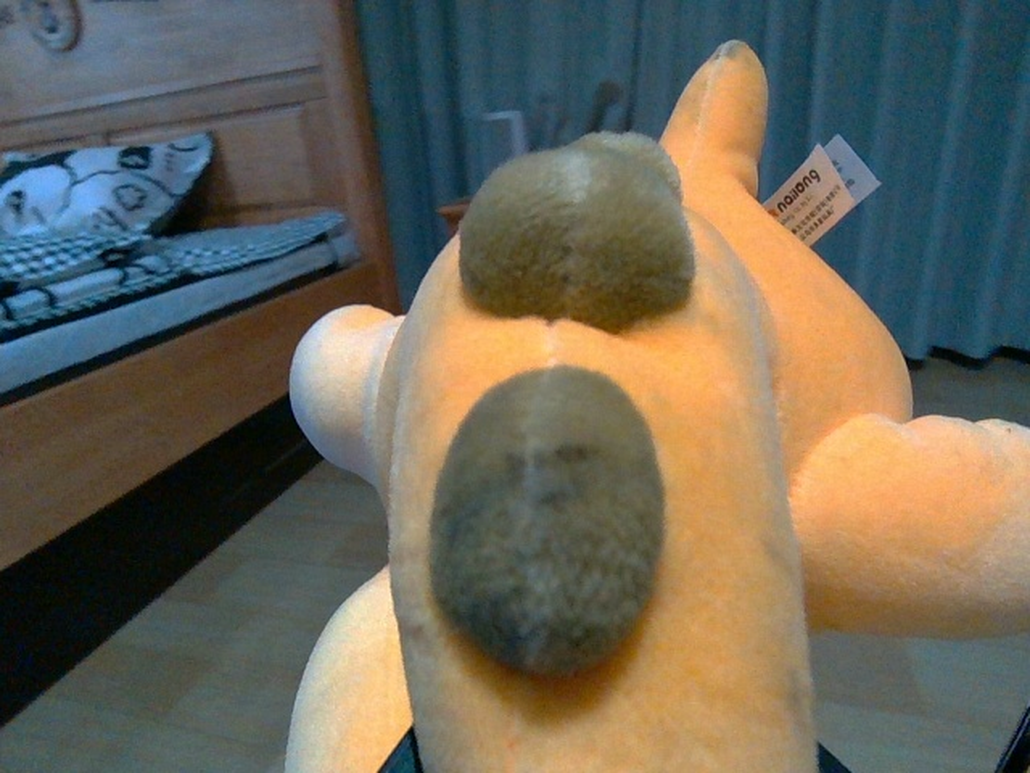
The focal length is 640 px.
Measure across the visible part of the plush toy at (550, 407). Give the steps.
True size ≈ 13.5 cm
Opposite edges: (295, 407), (910, 407)
Apparent size = 910 − 295 = 615 px
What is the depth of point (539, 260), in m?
0.07
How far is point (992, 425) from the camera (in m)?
0.12
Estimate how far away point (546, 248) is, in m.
0.07
